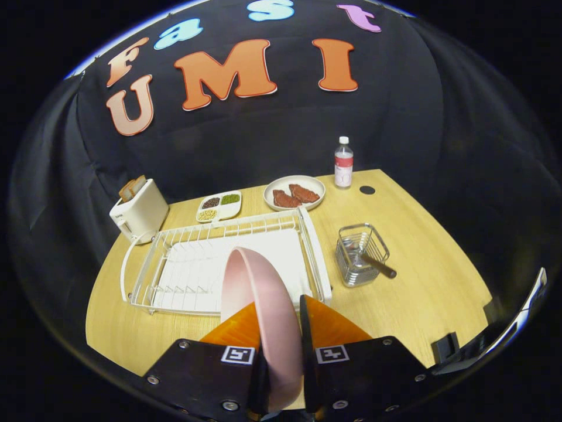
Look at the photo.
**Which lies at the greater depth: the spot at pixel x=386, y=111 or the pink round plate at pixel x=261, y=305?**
the spot at pixel x=386, y=111

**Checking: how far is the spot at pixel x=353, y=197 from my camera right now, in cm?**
58.2 centimeters

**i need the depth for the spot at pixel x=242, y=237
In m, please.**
0.482 meters

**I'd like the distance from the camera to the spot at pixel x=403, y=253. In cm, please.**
35.9 centimeters

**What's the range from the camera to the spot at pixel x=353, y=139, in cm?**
68.3 centimeters

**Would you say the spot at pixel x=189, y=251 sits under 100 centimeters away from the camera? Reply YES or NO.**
YES

